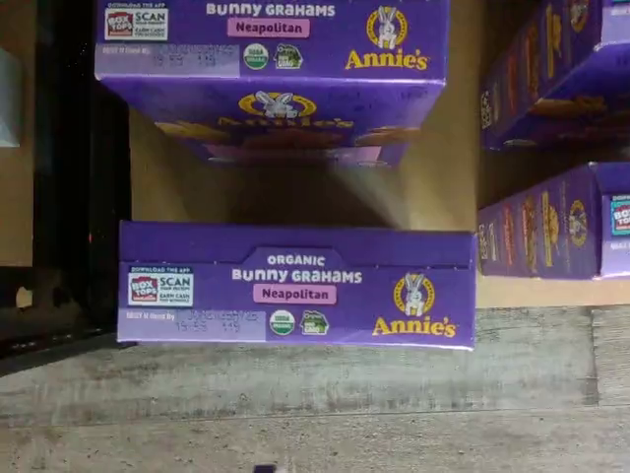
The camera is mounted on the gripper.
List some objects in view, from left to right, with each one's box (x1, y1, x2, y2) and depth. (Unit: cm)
1. white box: [0, 48, 22, 148], 41.5 cm
2. black metal rack: [0, 0, 131, 375], 33.5 cm
3. purple cracker box: [95, 0, 449, 166], 22.9 cm
4. purple cracker box: [118, 222, 476, 349], 22.5 cm
5. purple cracker box: [477, 163, 630, 280], 24.4 cm
6. purple cracker box: [480, 0, 630, 150], 27.1 cm

